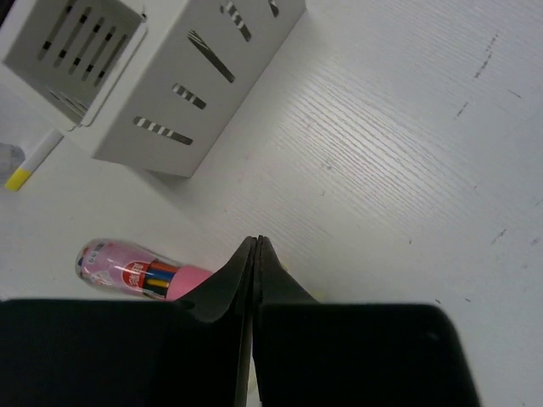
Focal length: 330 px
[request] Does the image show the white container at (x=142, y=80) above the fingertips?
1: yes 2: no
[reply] 1: yes
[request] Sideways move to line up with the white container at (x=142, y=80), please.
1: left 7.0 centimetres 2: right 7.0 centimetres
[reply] 1: left 7.0 centimetres
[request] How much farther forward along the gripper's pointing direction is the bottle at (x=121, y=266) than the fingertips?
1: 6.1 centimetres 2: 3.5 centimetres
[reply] 1: 6.1 centimetres
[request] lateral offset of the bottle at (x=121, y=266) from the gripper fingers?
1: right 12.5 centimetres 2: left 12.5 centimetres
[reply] 2: left 12.5 centimetres
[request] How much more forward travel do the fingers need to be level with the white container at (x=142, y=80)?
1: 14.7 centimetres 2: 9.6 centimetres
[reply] 2: 9.6 centimetres
